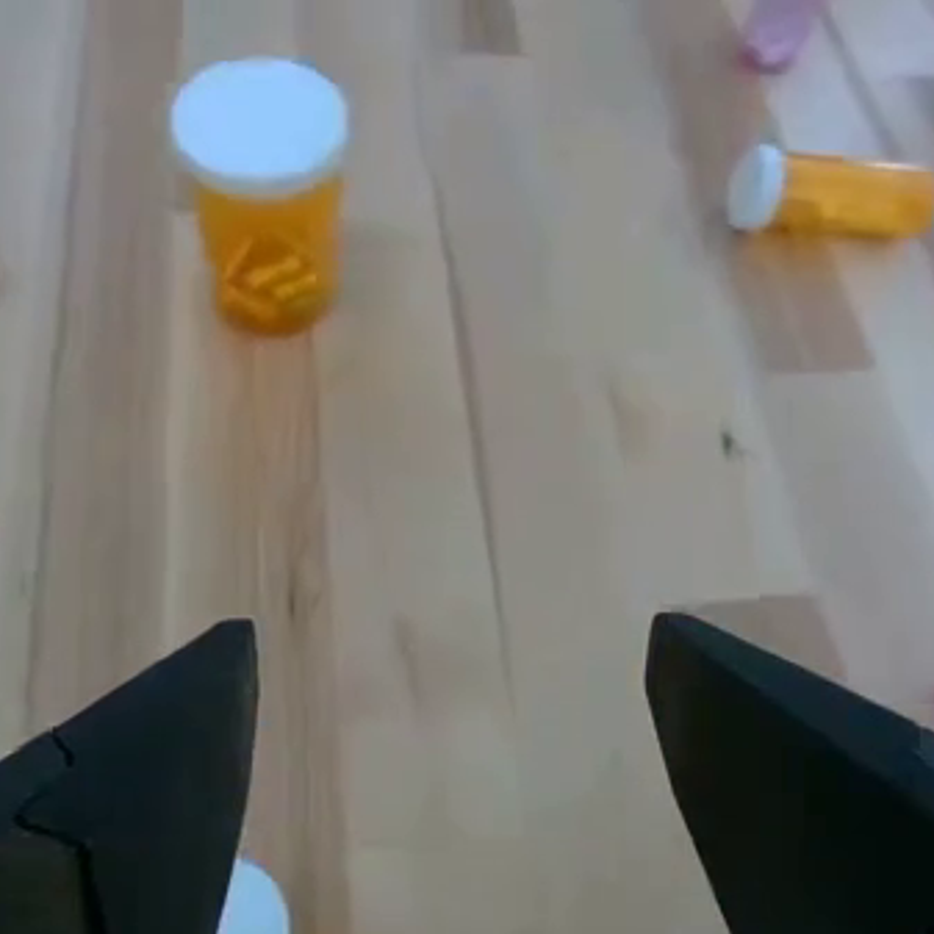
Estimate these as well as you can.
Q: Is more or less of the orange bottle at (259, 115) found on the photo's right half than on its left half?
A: less
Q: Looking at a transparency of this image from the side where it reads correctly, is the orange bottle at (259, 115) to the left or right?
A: left
